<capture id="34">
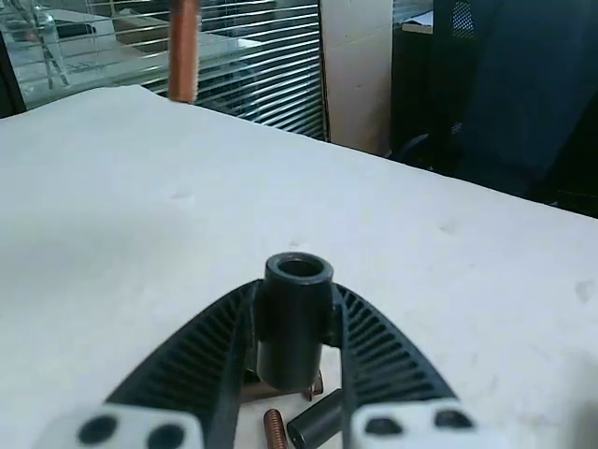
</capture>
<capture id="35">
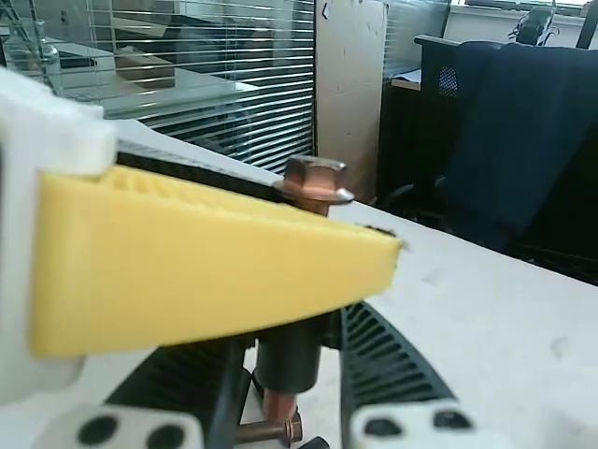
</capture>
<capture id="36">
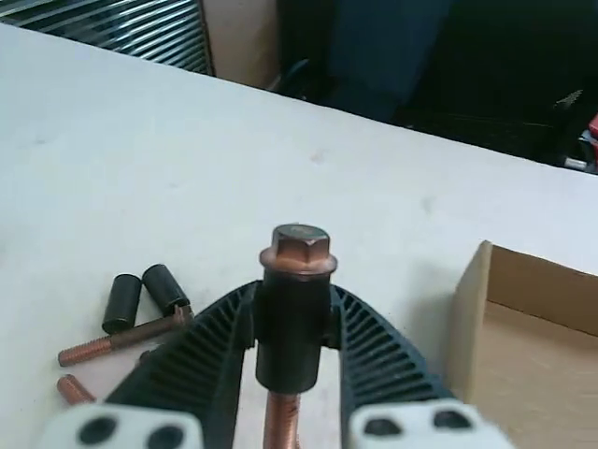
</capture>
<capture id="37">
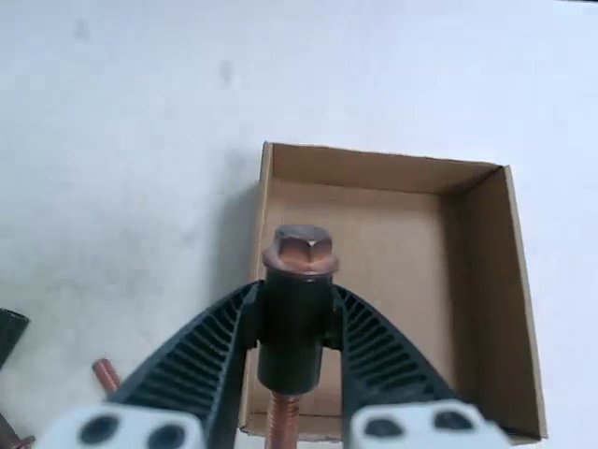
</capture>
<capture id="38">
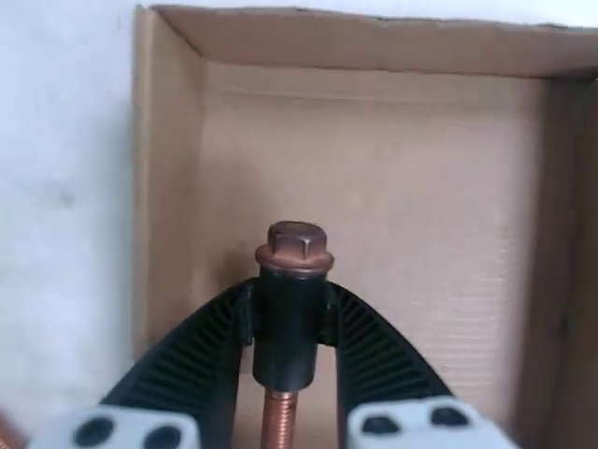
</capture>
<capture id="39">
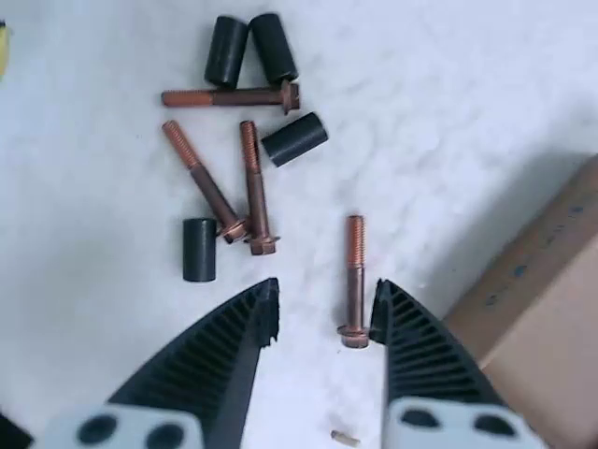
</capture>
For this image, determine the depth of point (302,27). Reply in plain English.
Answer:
About 236 millimeters from the camera.
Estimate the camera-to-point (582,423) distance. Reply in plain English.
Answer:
265 millimeters from the camera.
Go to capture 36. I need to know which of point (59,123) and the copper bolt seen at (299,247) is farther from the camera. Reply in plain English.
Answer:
Probably point (59,123).
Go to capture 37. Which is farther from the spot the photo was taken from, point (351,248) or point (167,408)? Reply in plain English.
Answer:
Point (351,248) is deeper.
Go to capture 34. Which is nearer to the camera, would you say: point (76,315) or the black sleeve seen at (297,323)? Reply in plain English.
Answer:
The black sleeve seen at (297,323) is in front.
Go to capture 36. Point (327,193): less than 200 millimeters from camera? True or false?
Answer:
false
